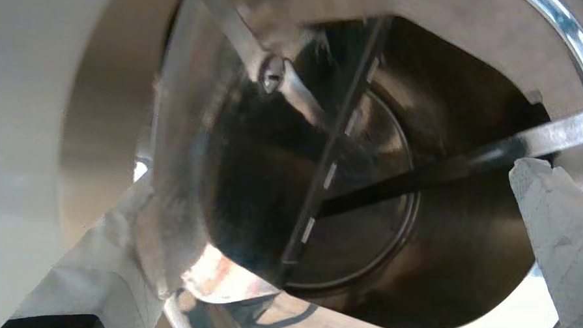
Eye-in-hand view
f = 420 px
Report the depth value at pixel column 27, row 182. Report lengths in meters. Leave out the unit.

0.175

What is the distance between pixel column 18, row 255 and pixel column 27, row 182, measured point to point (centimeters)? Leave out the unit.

2.9

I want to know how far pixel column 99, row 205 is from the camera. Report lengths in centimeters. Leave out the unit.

17.7

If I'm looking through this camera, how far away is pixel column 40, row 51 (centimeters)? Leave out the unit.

18.1

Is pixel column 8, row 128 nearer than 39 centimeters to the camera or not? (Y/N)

Y

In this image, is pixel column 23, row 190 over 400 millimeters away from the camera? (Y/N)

N

